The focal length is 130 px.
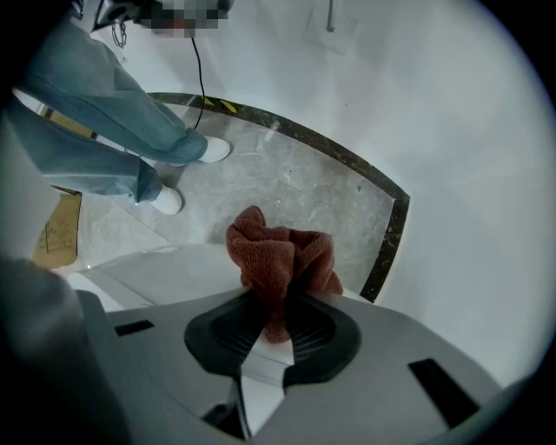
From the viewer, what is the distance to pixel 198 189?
1.524 ft

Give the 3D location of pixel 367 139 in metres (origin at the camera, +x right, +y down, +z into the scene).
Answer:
(0.298, -0.275, 0.349)

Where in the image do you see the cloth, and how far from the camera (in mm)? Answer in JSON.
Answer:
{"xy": [281, 254], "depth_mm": 92}

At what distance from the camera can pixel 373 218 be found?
525mm

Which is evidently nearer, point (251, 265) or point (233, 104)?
point (251, 265)

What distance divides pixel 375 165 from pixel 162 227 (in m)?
0.900

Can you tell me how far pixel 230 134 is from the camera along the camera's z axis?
471mm

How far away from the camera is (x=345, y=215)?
20.17 inches

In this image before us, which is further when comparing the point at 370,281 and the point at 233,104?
the point at 370,281

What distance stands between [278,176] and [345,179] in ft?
0.942

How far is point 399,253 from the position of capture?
1.380ft

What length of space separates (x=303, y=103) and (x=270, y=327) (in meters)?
0.509

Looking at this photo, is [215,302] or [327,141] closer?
[215,302]

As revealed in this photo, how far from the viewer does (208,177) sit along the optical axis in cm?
46.7

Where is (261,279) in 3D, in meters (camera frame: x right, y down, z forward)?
(-0.012, 0.042, 0.088)

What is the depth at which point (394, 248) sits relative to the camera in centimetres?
45.0

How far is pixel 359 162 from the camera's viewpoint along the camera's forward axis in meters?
0.451

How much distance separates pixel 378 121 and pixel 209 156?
1.892 feet
